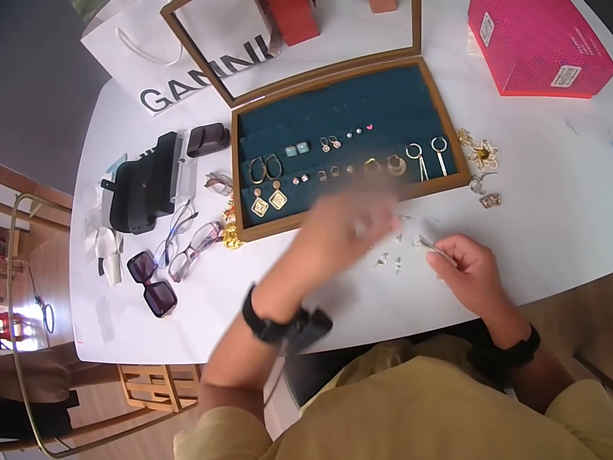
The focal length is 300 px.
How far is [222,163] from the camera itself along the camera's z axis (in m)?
0.536

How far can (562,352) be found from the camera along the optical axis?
2.605ft

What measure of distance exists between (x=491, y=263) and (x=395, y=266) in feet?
0.442

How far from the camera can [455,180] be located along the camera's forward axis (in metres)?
0.374

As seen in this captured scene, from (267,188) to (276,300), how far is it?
0.218m

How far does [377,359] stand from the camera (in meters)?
0.445

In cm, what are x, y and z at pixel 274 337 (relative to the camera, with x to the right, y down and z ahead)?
(-4.0, 11.9, 32.3)

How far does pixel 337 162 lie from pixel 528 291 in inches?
13.57

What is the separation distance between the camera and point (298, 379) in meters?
0.587

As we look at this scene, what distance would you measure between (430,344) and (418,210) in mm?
217

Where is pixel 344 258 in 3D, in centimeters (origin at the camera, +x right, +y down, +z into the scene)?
(3.6, 2.7, 28.1)

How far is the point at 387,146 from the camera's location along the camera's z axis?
1.373 ft

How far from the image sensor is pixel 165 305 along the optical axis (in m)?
0.500

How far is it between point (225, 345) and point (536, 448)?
33.8 centimetres

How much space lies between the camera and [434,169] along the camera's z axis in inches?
15.65

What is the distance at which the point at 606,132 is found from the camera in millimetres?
318

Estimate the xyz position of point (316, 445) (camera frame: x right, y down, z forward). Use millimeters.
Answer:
(-4, 200, 230)

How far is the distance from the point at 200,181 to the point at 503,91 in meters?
0.566
